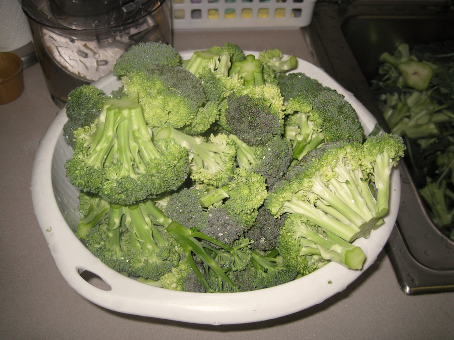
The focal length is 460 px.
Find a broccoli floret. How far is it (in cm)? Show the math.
Location: (332, 190)
Edges: (273, 189), (388, 192)
Apparent size = √((388 - 273)² + (192 - 189)²) = 115 px
True size ≈ 9.5 cm
Distance from the camera = focal length · true size / apparent size = 460 · 9.5 / 115 = 38.0 cm
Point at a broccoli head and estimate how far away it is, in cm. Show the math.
Location: (124, 157)
Edges: (76, 143), (187, 174)
Apparent size = √((187 - 76)² + (174 - 143)²) = 115 px
True size ≈ 9.2 cm
Distance from the camera = focal length · true size / apparent size = 460 · 9.2 / 115 = 36.8 cm
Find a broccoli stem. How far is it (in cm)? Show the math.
Location: (322, 219)
Edges: (285, 202), (357, 236)
Apparent size = √((357 - 285)² + (236 - 202)²) = 80 px
True size ≈ 6.5 cm
Distance from the camera = focal length · true size / apparent size = 460 · 6.5 / 80 = 37.4 cm
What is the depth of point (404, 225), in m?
0.473
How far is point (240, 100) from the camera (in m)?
0.395
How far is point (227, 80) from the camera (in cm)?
40.7
